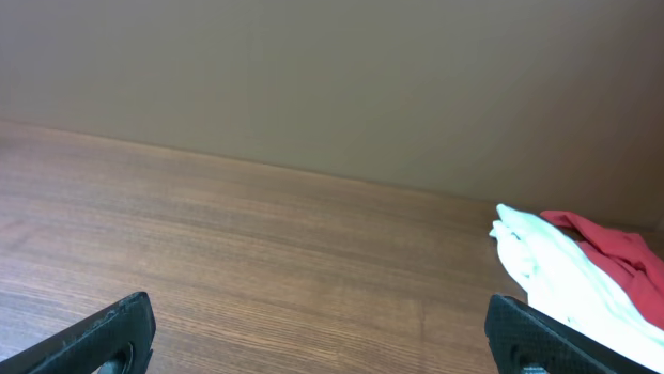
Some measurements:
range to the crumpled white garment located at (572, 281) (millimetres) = 389
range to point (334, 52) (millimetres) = 535
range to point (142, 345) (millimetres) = 88
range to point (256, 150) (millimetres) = 632
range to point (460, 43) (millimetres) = 504
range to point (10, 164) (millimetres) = 529
